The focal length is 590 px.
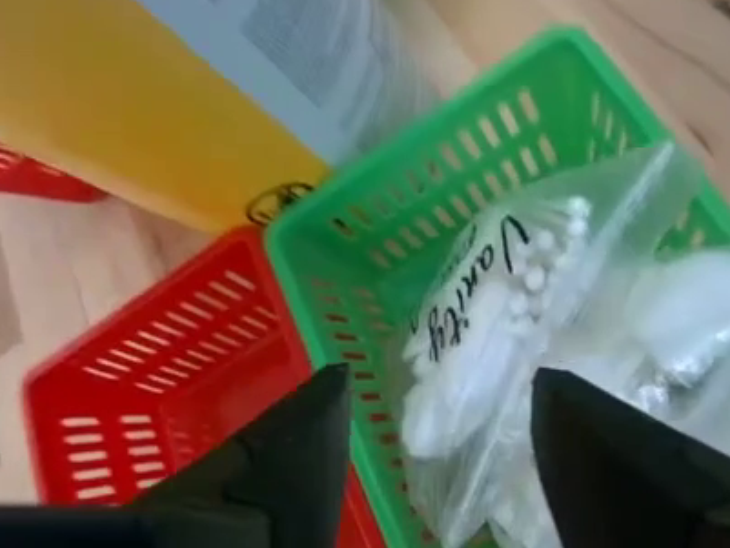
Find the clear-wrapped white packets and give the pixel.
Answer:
(530, 310)

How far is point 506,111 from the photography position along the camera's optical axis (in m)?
0.193

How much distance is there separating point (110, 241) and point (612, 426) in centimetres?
28.1

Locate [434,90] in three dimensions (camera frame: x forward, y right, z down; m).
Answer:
(0.237, 0.028, -0.074)

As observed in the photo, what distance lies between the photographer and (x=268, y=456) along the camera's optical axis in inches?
2.73

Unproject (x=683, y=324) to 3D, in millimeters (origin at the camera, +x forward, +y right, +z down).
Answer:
(124, 69, 11)

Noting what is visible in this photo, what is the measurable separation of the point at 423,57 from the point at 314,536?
0.217 m

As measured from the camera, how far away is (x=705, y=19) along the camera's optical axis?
205 millimetres

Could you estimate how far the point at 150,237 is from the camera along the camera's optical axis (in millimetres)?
292

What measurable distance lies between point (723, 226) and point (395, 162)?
9.2 centimetres

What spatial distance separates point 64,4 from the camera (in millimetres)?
109

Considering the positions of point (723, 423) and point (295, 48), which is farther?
point (295, 48)

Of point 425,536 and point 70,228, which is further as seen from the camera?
point 70,228

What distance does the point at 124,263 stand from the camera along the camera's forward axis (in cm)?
29.5

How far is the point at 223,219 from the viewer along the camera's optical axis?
0.192 metres

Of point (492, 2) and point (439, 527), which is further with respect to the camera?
point (492, 2)

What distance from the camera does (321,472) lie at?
0.259 ft

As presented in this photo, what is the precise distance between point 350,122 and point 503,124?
48mm
